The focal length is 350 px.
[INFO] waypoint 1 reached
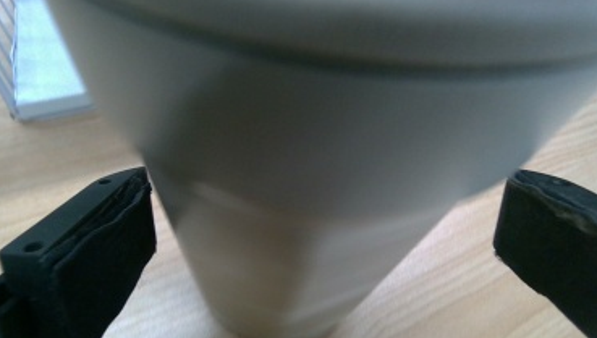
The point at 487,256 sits 17.7 cm from the camera.
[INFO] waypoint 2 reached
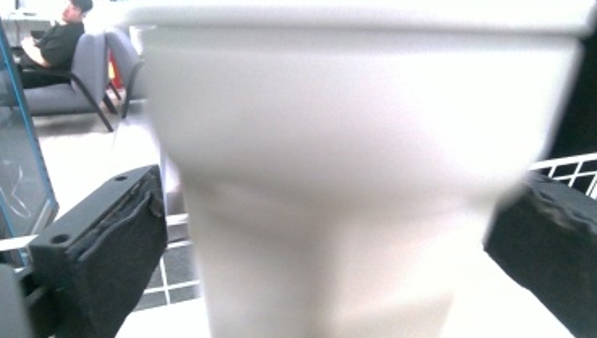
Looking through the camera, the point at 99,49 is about 276.6 cm away.
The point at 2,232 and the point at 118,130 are 206.1 cm apart.
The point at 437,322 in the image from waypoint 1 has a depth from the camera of 15.2 cm.
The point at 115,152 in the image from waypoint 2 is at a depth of 259.4 cm.
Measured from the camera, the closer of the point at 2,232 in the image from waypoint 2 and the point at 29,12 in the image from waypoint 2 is the point at 2,232 in the image from waypoint 2.
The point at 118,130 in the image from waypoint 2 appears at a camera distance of 302.8 cm.
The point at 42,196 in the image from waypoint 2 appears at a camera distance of 153.1 cm.
